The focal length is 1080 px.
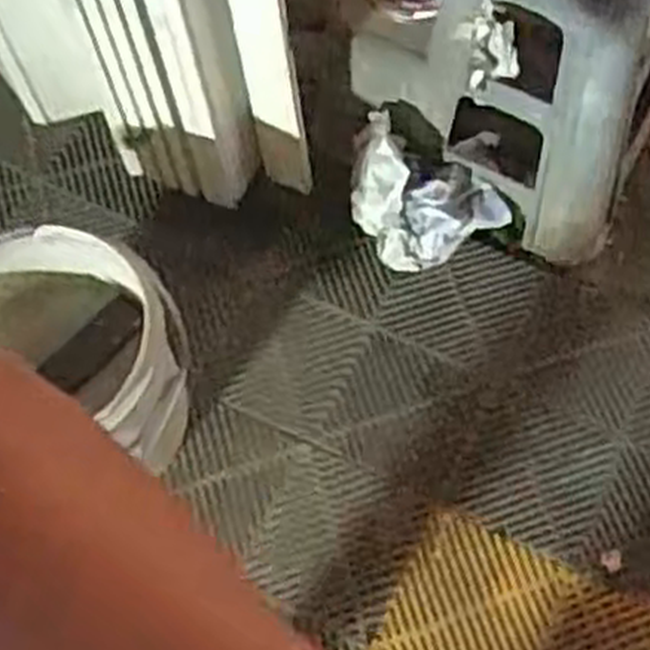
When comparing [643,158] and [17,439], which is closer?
[17,439]

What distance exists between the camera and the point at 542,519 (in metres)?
1.522

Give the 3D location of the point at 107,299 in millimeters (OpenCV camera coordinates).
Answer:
(-281, -36, 1443)

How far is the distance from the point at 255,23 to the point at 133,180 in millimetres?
450

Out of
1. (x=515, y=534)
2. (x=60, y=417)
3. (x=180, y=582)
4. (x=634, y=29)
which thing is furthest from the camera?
(x=515, y=534)

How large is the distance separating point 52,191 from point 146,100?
1.118 feet

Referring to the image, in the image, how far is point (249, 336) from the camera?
66.78 inches

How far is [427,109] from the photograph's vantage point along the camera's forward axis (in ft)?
5.008

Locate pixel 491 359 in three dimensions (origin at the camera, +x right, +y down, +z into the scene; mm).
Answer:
(247, 49, 1599)

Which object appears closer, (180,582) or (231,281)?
(180,582)

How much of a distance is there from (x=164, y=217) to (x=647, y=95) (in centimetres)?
79.7

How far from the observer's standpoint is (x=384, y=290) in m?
1.666

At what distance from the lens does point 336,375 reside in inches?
63.87

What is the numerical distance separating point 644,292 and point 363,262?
44.0 cm

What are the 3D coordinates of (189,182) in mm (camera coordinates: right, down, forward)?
(-203, -217, 1639)

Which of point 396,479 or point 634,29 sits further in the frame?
point 396,479

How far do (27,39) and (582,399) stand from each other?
3.141ft

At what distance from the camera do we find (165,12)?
48.02 inches

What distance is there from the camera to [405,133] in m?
1.588

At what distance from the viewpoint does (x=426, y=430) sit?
1579 mm

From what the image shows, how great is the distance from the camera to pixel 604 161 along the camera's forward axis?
4.722 feet

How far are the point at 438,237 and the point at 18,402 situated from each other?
117.6 centimetres

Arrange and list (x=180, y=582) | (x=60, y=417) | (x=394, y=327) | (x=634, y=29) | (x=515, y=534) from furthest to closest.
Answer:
(x=394, y=327), (x=515, y=534), (x=634, y=29), (x=60, y=417), (x=180, y=582)
